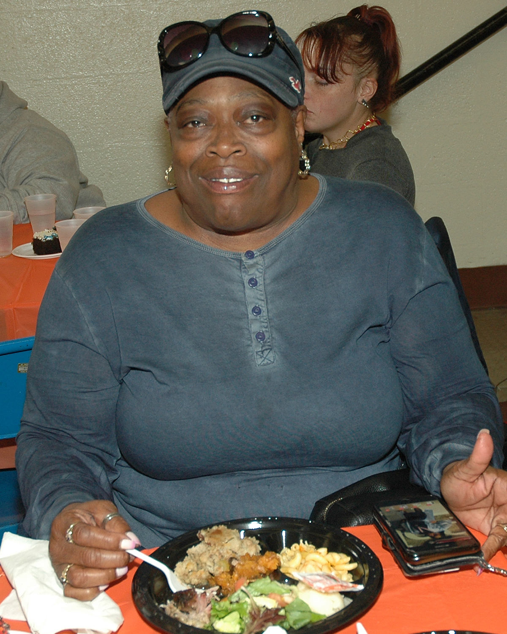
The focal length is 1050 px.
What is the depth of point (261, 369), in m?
1.239
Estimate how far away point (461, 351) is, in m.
1.288
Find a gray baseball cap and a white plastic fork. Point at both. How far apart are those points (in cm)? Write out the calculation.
Gray baseball cap: at (247, 68), depth ~ 121.3 cm
White plastic fork: at (163, 568), depth ~ 99.7 cm
Difference in the image plane ~ 53.3 cm
Depth difference = 121.3 - 99.7 = 21.6 cm
Straight-line distance = sqrt(difference in the image plane**2 + depth difference**2) = sqrt(53.3**2 + 21.6**2) = 57.5 cm
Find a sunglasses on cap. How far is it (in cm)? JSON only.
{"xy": [229, 34], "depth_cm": 122.5}
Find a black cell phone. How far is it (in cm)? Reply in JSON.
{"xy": [425, 536], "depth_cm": 100.8}
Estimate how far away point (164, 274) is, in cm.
126.2
